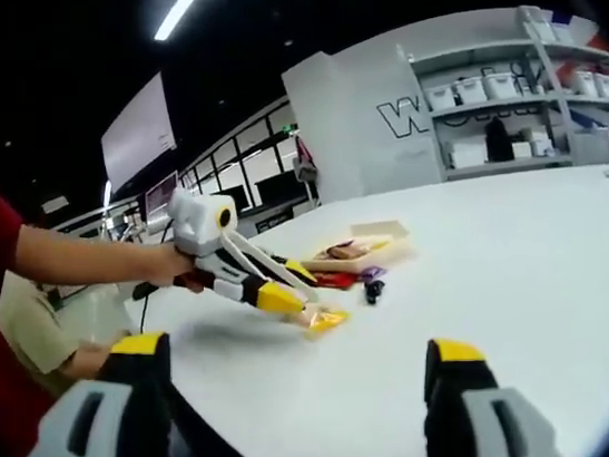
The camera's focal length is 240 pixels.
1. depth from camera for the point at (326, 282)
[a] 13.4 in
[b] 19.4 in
[a] 13.4 in
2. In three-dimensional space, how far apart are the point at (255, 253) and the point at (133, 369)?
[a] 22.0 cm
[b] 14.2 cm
[a] 22.0 cm
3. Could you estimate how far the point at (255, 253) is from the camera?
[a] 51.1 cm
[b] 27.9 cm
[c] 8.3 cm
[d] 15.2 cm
[b] 27.9 cm
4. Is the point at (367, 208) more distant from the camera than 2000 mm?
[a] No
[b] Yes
[a] No
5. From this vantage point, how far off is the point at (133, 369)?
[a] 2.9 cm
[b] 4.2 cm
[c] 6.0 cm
[c] 6.0 cm
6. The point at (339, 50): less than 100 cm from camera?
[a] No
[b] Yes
[a] No
